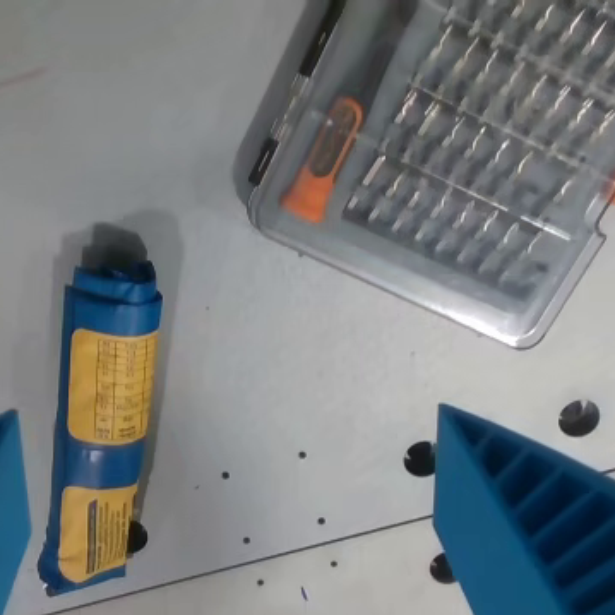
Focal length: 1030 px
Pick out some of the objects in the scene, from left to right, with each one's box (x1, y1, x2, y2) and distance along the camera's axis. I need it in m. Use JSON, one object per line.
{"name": "blue battery pack", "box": [38, 262, 163, 594], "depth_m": 0.402}
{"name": "dark round object", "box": [127, 521, 147, 557], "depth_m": 0.482}
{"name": "orange screwdriver handle", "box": [281, 98, 363, 224], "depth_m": 0.396}
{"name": "dark round object", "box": [404, 440, 435, 478], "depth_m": 0.471}
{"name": "dark round object", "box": [430, 553, 456, 584], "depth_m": 0.495}
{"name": "dark round object", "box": [558, 399, 600, 437], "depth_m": 0.465}

